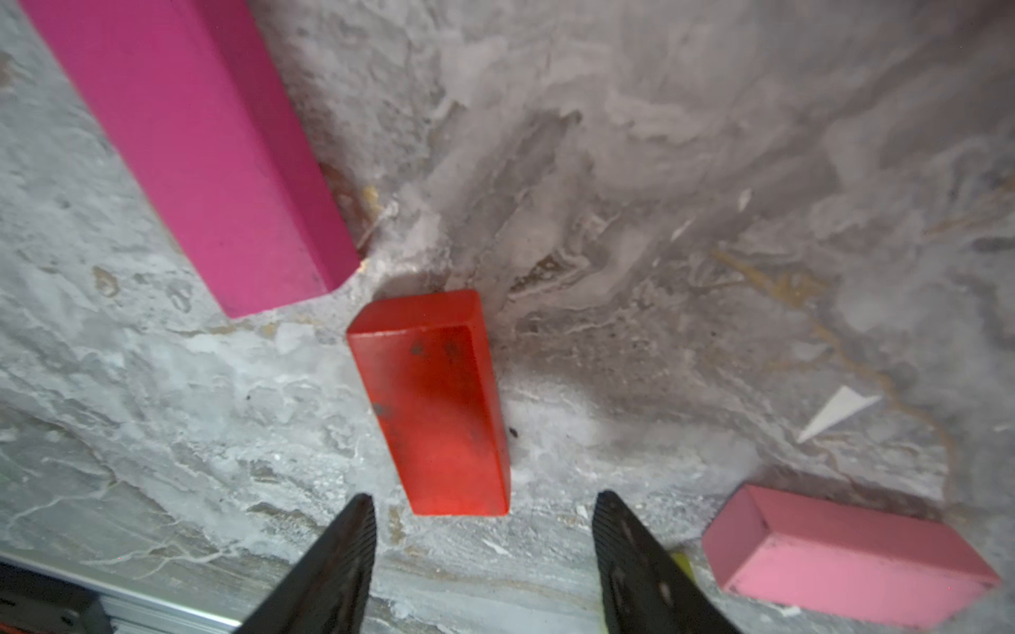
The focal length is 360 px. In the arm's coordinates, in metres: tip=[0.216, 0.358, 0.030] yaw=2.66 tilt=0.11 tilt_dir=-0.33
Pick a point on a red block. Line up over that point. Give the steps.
Red block: at (434, 405)
Spot straight below the gripper: (491, 507)
Gap right in the picture ≈ -0.014 m
Gap up in the picture ≈ 0.033 m
Picture right, in the arm's axes = (cos(yaw), sin(yaw)) = (cos(2.66), sin(2.66)) = (-0.886, 0.463)
Picture up, in the arm's axes = (-sin(yaw), cos(yaw)) = (-0.463, -0.886)
Move = gap right × picture right + gap up × picture up = -0.014 × (-0.886, 0.463) + 0.033 × (-0.463, -0.886) = (-0.003, -0.036) m
New position = tip + move = (0.216, 0.358) + (-0.003, -0.036) = (0.213, 0.322) m
Length of the move = √((-0.003)² + (-0.036)²) = 0.036 m
Already lined up (within 0.02 m)? 0.036 ≥ 0.02, so no
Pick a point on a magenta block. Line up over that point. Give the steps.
Magenta block: at (192, 136)
Spot straight below the gripper: (491, 507)
Gap right in the picture ≈ -0.053 m
Gap up in the picture ≈ 0.085 m
Picture right, in the arm's axes = (cos(yaw), sin(yaw)) = (cos(2.66), sin(2.66)) = (-0.886, 0.463)
Picture up, in the arm's axes = (-sin(yaw), cos(yaw)) = (-0.463, -0.886)
Move = gap right × picture right + gap up × picture up = -0.053 × (-0.886, 0.463) + 0.085 × (-0.463, -0.886) = (0.008, -0.100) m
New position = tip + move = (0.216, 0.358) + (0.008, -0.100) = (0.224, 0.258) m
Length of the move = √(0.008² + (-0.100)²) = 0.100 m
Already lined up (within 0.02 m)? 0.100 ≥ 0.02, so no
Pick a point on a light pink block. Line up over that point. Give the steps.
Light pink block: at (846, 560)
Spot straight below the gripper: (491, 507)
Gap right in the picture ≈ 0.092 m
Gap up in the picture ≈ -0.006 m
Picture right, in the arm's axes = (cos(yaw), sin(yaw)) = (cos(2.66), sin(2.66)) = (-0.886, 0.463)
Picture up, in the arm's axes = (-sin(yaw), cos(yaw)) = (-0.463, -0.886)
Move = gap right × picture right + gap up × picture up = 0.092 × (-0.886, 0.463) + (-0.006) × (-0.463, -0.886) = (-0.079, 0.048) m
New position = tip + move = (0.216, 0.358) + (-0.079, 0.048) = (0.137, 0.406) m
Length of the move = √((-0.079)² + 0.048²) = 0.092 m
Already lined up (within 0.02 m)? 0.092 ≥ 0.02, so no
